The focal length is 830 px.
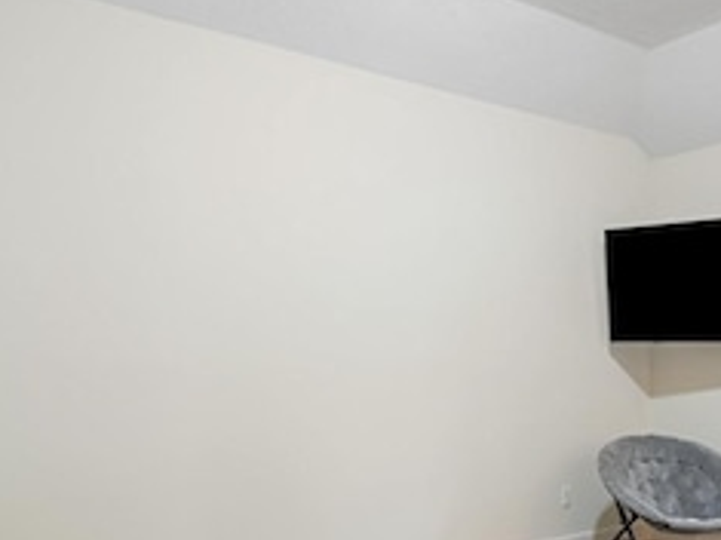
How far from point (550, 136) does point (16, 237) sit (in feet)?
9.44

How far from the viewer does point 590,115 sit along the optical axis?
4932 millimetres

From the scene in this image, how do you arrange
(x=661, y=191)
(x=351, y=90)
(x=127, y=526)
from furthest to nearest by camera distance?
1. (x=661, y=191)
2. (x=351, y=90)
3. (x=127, y=526)

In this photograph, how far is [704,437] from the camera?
15.4 feet

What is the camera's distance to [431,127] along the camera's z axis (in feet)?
14.6

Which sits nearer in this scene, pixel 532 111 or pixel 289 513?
pixel 289 513

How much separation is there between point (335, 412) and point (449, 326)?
0.81 meters

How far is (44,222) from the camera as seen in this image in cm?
344

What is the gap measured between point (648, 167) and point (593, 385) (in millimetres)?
1448

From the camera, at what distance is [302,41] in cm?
401

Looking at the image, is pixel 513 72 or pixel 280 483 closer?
pixel 280 483

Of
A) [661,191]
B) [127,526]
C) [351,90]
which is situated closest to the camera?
[127,526]

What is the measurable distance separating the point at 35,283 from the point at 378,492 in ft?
5.78

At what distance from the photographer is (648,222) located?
17.1 feet

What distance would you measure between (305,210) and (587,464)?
7.45 ft

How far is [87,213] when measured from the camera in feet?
11.5

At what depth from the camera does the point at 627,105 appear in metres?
4.96

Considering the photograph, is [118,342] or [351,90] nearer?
[118,342]

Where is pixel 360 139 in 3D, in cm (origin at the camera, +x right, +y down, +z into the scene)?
(3, -59, 421)

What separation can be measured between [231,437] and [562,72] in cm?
259

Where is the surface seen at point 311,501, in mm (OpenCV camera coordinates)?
(-214, 1086, 3820)

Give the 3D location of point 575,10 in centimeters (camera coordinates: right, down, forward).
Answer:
(107, -123, 422)

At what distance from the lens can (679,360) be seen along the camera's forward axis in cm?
491
